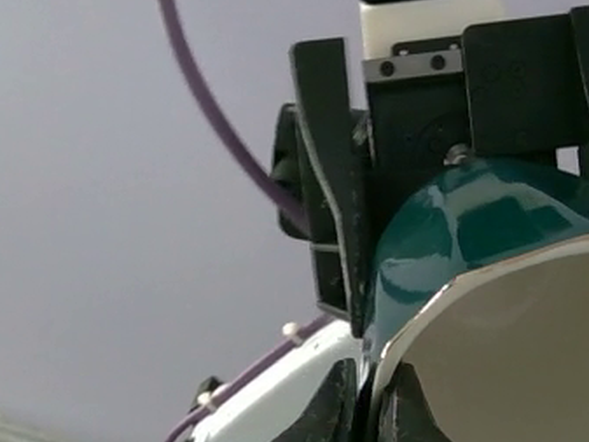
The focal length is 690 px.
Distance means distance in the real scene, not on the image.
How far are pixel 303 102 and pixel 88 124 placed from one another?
22.70 inches

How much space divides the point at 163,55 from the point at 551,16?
549mm

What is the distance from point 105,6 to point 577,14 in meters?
0.589

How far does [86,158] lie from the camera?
0.792m

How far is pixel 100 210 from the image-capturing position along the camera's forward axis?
810 millimetres

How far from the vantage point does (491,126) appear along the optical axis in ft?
0.812

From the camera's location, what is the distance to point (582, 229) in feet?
0.396

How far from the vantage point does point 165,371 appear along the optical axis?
0.866 m

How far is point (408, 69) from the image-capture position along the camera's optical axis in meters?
0.266

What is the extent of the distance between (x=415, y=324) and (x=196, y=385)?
780 millimetres

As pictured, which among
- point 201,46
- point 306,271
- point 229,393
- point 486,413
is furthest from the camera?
point 306,271

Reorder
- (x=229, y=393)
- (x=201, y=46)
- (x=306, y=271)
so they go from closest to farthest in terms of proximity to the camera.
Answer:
(x=229, y=393), (x=201, y=46), (x=306, y=271)

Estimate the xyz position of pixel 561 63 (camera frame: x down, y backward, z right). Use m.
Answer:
(-0.058, -0.244, 0.097)

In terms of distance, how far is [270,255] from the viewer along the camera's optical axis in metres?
0.791

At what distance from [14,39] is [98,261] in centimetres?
24.6

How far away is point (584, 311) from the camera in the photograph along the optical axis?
0.166 meters

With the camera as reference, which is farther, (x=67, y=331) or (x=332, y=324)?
(x=67, y=331)

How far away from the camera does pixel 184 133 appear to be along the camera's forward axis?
0.764 m

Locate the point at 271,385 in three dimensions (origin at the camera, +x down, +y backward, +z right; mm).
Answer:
(104, -435, -14)

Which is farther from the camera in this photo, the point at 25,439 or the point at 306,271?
the point at 25,439

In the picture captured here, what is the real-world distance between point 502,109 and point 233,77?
1.698 ft

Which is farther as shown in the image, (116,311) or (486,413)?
(116,311)

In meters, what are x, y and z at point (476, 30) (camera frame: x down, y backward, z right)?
(-0.070, -0.252, 0.067)
